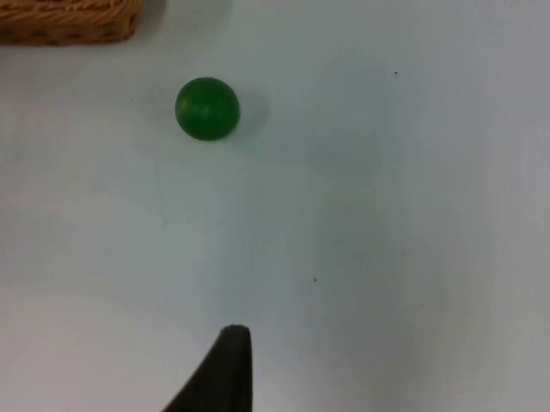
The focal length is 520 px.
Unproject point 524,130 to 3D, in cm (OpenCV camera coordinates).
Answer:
(18.3, -6.6, 38.6)

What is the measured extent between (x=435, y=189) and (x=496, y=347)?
114mm

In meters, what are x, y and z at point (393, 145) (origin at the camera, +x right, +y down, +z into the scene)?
(0.087, -0.056, 0.385)

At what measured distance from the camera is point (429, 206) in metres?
0.373

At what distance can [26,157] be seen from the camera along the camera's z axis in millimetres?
388

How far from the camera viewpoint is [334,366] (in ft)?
1.139

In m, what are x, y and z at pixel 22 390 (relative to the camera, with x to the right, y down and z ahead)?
(-0.165, 0.111, 0.347)

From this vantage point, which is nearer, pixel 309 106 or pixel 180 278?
pixel 180 278

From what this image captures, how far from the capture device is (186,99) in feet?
1.173

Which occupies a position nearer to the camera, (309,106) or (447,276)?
(447,276)

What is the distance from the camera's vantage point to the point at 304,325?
0.354m

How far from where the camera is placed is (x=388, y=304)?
35.7 centimetres

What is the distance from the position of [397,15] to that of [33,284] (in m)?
0.336

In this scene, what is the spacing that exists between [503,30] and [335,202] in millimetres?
191

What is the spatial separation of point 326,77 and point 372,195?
0.099 meters

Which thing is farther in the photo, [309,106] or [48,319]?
[309,106]

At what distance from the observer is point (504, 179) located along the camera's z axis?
14.85 inches

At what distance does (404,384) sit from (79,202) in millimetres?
257

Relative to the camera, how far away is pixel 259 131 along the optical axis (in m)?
0.390

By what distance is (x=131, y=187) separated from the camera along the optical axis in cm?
38.1

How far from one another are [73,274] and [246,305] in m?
0.122
